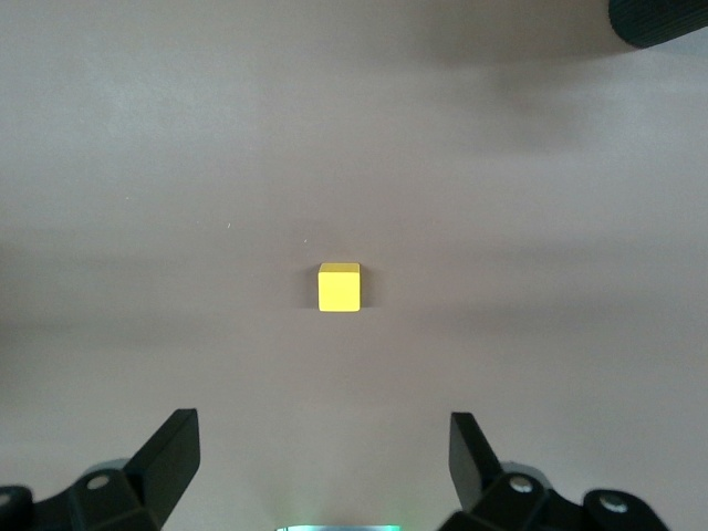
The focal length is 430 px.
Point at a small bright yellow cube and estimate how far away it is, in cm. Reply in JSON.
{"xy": [337, 279], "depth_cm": 50.9}
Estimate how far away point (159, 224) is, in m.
0.544
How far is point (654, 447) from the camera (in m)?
0.619
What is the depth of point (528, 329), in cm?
57.5
